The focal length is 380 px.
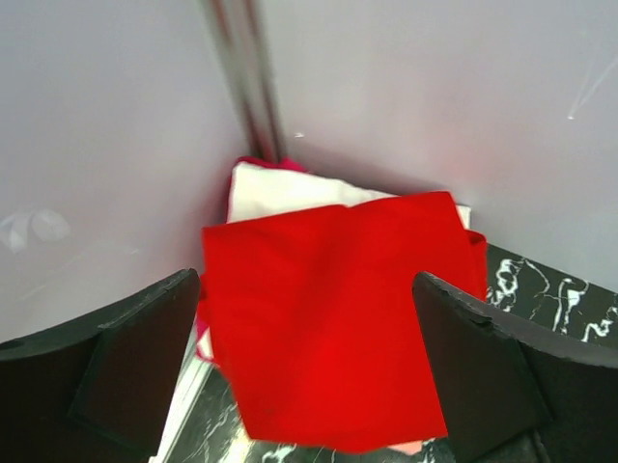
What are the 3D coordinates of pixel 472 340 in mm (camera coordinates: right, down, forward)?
(43, 28, 100)

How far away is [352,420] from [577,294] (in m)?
0.307

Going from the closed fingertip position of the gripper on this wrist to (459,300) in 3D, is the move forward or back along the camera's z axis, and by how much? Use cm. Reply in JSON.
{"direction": "back", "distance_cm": 3.6}

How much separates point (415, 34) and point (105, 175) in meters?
0.203

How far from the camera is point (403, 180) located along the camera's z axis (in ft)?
1.298

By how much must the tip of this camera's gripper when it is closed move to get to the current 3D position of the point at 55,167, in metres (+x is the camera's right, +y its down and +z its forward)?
(-0.122, -0.052, 0.032)

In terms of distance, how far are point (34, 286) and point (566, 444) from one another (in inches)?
9.28

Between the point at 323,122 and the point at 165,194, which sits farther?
the point at 323,122

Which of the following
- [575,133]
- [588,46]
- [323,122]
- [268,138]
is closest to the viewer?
[588,46]

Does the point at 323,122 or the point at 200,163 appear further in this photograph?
the point at 323,122

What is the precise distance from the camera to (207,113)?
11.47 inches

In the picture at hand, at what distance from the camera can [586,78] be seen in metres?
0.211

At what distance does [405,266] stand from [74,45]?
0.884ft

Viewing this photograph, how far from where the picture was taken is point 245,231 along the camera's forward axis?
12.59 inches

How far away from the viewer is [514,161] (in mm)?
299

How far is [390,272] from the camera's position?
12.74 inches

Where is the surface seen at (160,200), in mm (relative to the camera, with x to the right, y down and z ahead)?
(-111, -26, 279)

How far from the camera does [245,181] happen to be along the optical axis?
0.355 meters

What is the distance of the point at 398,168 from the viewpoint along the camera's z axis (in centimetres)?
37.8

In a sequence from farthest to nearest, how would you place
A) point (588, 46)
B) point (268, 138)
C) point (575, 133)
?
point (268, 138)
point (575, 133)
point (588, 46)

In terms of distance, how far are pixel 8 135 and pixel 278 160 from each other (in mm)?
294

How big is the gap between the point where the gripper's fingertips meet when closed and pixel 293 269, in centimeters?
17.2

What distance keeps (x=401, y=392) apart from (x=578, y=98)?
247 mm

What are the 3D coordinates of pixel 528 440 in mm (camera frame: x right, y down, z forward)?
(43, 41, 74)

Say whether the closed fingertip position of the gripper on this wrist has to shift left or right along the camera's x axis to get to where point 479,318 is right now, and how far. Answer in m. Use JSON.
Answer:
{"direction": "right", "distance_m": 0.046}

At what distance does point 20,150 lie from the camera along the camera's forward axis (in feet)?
0.533

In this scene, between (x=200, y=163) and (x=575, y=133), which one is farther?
(x=200, y=163)
